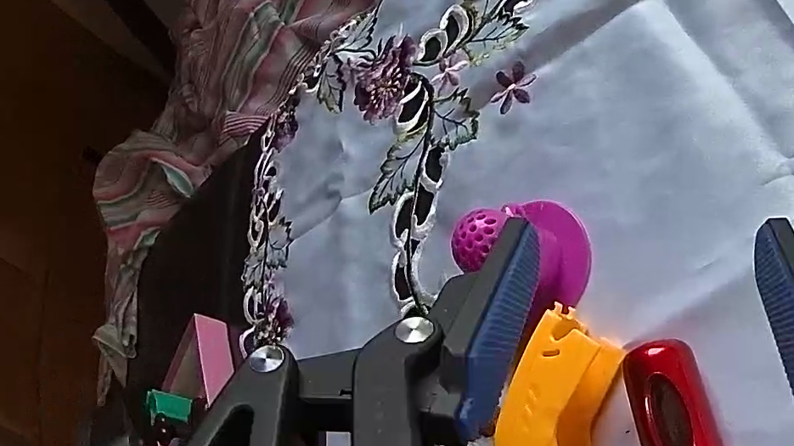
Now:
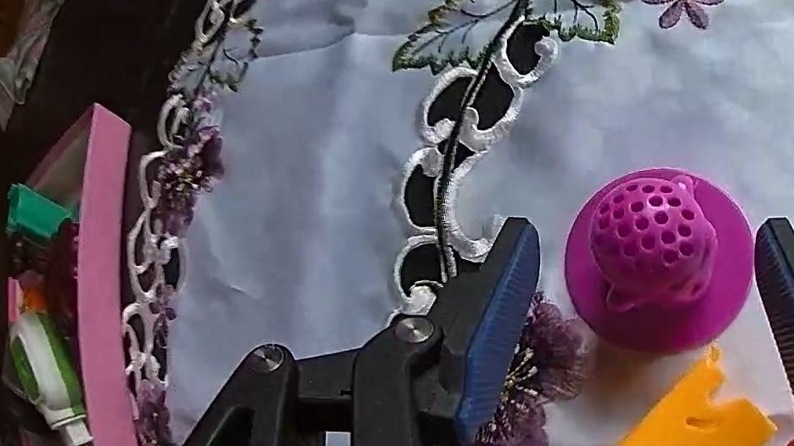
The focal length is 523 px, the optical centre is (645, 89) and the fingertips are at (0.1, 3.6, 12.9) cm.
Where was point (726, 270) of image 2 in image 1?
[570, 254]
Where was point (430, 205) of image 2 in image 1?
[406, 284]
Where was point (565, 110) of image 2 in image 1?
[461, 193]
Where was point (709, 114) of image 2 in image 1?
[543, 158]
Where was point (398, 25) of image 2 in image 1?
[366, 184]
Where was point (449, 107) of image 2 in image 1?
[404, 221]
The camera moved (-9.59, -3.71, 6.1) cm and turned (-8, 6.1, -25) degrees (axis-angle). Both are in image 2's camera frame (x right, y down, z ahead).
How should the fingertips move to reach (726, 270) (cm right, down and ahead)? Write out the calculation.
In image 1: (570, 254)
Lens distortion: small
Corrected for the turn = (570, 254) rotated by (8, -6.1, 25) degrees = (469, 124)
Disparity in x = 469 - 726 = -257 px
Pixels from centre = 469 - 645 = -176 px
Depth = (focal length × move right - pixels from centre × move ahead) / disparity = (523 × (-9.59) - (-176) × 6.1) / (-257) = (-5015.57 - (-1073.6)) / (-257) = -3941.97 / (-257) = 15.3 cm
Right of the camera ≈ 2.5 cm
Down from the camera ≈ 5.6 cm
From the fingertips = (right, down, depth) - fingertips = (2.5, 5.6, 15.3) - (0.1, 3.6, 12.9) = (2.4, 2.0, 2.4) cm
Between the fingers? no
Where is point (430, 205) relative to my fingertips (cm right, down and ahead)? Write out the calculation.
In image 1: (406, 284)
Lens distortion: too large to triangulate
Depth ≈ 16.6 cm
Right of the camera ≈ -7.4 cm
Down from the camera ≈ 4.0 cm
From the fingertips = (right, down, depth) - fingertips = (-7.4, 4.0, 16.6) - (0.1, 3.6, 12.9) = (-7.5, 0.4, 3.7) cm
Between the fingers? no
